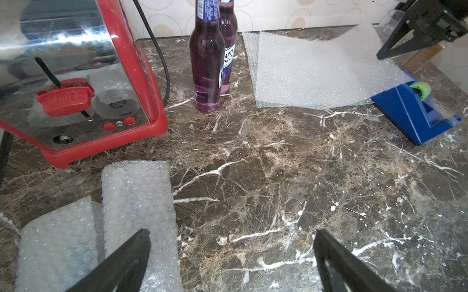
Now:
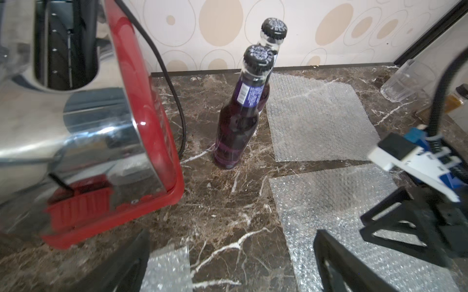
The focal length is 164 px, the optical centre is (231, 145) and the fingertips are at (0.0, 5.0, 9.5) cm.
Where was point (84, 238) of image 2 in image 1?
[78, 159]
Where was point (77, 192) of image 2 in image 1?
[61, 87]
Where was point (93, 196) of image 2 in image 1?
[76, 92]
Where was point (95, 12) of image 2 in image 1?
out of view
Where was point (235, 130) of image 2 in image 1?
[205, 55]
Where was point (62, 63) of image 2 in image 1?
out of view
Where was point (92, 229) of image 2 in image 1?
[85, 149]
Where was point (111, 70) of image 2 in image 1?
out of view
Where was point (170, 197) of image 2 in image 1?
[153, 127]
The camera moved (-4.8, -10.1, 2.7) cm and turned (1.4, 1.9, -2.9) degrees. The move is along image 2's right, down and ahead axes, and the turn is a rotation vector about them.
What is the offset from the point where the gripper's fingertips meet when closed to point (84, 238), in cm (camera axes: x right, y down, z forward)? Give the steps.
In image 1: (78, 159)
Lens distortion: small
Corrected for the turn = (78, 159) rotated by (-1.4, -1.9, 2.9) degrees = (67, 155)
Disparity in y = 155 - 238 = -83 px
Pixels from centre = 155 - 145 = 10 px
Depth = (focal length * move down - pixels from centre * move ahead) / disparity = (164 * (-10.1) - 10 * 2.7) / (-83) = (-1656.4 - 27) / (-83) = -1683.4 / (-83) = 20.3 cm
Right of the camera: about -18.4 cm
Down from the camera: about 10.8 cm
From the fingertips = (right, down, depth) - fingertips = (-18.4, 10.8, 20.3) - (0.0, 5.0, 9.5) = (-18.4, 5.8, 10.8) cm
Between the fingers? no
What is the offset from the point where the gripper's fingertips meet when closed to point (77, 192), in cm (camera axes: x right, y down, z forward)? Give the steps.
In image 1: (61, 87)
Lens distortion: small
Corrected for the turn = (61, 87) rotated by (-1.4, -1.9, 2.9) degrees = (54, 81)
Disparity in y = 81 - 192 = -111 px
Pixels from centre = 81 - 145 = -64 px
Depth = (focal length * move down - pixels from centre * move ahead) / disparity = (164 * (-10.1) - (-64) * 2.7) / (-111) = (-1656.4 - (-172.8)) / (-111) = -1483.6 / (-111) = 13.4 cm
Right of the camera: about -12.7 cm
Down from the camera: about 3.6 cm
From the fingertips = (right, down, depth) - fingertips = (-12.7, 3.6, 13.4) - (0.0, 5.0, 9.5) = (-12.7, -1.4, 3.9) cm
Between the fingers? no
